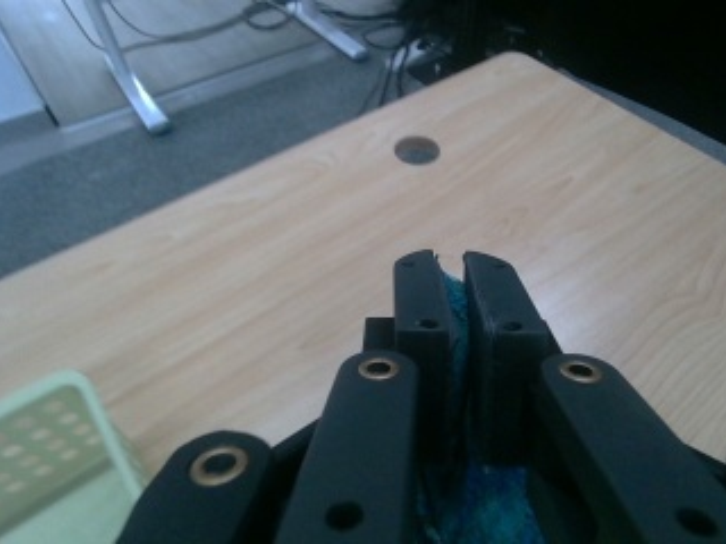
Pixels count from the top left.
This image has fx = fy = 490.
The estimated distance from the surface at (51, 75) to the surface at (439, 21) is 139 centimeters.
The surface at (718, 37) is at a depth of 84 centimeters.
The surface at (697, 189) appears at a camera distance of 48 centimeters.
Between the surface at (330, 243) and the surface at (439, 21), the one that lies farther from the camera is the surface at (439, 21).
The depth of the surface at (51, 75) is 178 centimeters.
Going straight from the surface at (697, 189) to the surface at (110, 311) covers 56 centimeters.
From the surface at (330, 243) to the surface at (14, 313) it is 26 centimeters.
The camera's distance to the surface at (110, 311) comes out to 41 centimeters.
